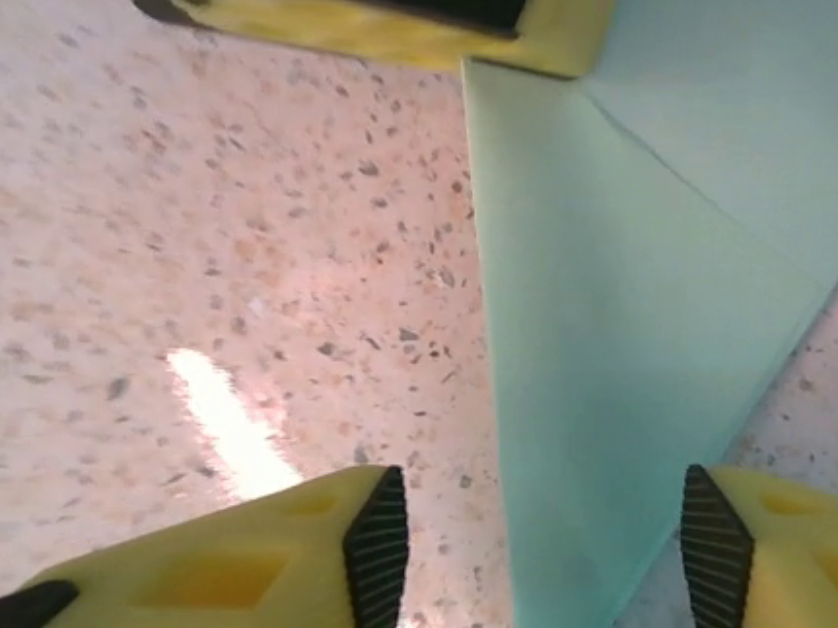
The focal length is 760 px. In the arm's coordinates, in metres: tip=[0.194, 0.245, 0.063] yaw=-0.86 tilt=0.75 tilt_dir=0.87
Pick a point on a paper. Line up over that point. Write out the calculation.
Paper: at (724, 137)
Going straight down, the gripper lands at: (588, 480)
Gap right in the image ≈ 0.030 m
Gap up in the image ≈ 0.068 m
Image right, in the arm's axes = (cos(yaw), sin(yaw)) = (cos(-0.86), sin(-0.86)) = (0.652, -0.758)
Image up, in the arm's axes = (-sin(yaw), cos(yaw)) = (0.758, 0.652)
Move = gap right * image right + gap up * image up = 0.030 * (0.652, -0.758) + 0.068 * (0.758, 0.652) = (0.071, 0.022) m
Target = tip + move = (0.194, 0.245) + (0.071, 0.022) = (0.265, 0.267) m
Length of the move = sqrt(0.071^2 + 0.022^2) = 0.074 m
Lined up before the move (within 0.02 m)? 0.074 >= 0.02, so no
